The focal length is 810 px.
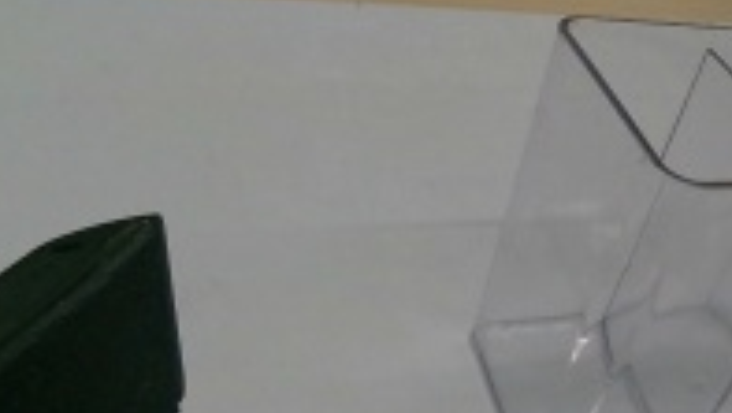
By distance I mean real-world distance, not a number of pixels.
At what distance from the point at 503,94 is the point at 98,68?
0.510 feet

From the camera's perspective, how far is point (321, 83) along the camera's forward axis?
12.85 inches

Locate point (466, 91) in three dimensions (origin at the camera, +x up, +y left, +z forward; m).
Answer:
(0.048, -0.043, 0.339)

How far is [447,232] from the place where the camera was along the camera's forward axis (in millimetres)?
267

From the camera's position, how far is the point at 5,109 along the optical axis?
0.286 metres

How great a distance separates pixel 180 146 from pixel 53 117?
42 mm

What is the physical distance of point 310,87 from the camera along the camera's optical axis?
1.062 ft

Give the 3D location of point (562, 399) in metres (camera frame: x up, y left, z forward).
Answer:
(-0.054, -0.055, 0.217)

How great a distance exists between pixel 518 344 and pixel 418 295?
0.111 feet

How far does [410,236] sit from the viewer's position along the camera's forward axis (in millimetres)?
264

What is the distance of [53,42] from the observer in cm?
32.0

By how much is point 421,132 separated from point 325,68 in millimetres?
53

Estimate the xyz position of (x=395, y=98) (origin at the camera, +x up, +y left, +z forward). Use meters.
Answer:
(0.043, -0.013, 0.326)

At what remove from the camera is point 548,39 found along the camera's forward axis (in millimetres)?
384

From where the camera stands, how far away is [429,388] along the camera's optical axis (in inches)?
8.53

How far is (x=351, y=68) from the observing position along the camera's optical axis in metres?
0.339

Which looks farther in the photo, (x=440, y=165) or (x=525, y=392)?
(x=440, y=165)

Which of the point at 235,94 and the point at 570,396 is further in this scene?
the point at 235,94

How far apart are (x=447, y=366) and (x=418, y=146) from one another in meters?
0.104

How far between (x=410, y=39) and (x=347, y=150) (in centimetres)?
9.2
